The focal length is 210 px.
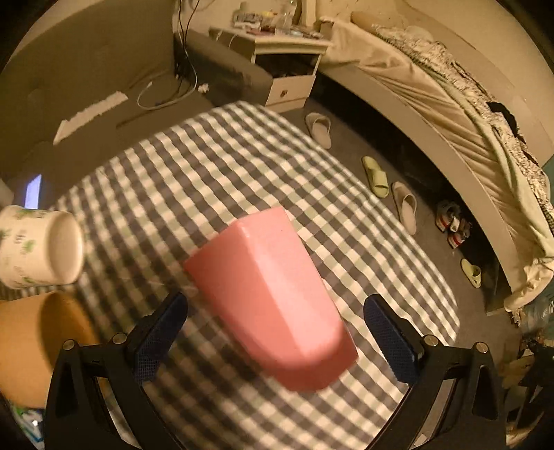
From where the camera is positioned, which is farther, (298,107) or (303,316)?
(298,107)

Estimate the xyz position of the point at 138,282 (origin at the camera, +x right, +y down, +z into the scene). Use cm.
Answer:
(-10.1, 3.7, 12.9)

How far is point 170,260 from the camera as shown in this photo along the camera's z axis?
0.464ft

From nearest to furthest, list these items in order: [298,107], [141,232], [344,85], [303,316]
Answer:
[303,316]
[141,232]
[344,85]
[298,107]

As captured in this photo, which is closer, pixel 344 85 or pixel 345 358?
pixel 345 358

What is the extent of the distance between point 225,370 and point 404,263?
18.0 cm

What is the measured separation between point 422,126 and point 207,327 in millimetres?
1093

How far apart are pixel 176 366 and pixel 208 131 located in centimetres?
21.7

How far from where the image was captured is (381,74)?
736 mm

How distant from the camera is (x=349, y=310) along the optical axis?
0.151 m

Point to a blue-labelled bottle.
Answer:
(24, 415)

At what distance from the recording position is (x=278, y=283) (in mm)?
91

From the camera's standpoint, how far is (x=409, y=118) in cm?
76.2

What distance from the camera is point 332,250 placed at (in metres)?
0.170

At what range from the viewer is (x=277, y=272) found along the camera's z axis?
92 mm

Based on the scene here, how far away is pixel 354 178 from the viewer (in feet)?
0.699

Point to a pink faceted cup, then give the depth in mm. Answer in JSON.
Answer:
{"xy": [274, 304], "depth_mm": 90}

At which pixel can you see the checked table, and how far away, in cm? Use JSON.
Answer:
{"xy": [242, 165], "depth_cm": 18.9}

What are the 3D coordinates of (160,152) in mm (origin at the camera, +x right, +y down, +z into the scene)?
(-115, -78, 177)

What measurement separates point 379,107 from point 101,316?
119.9 centimetres
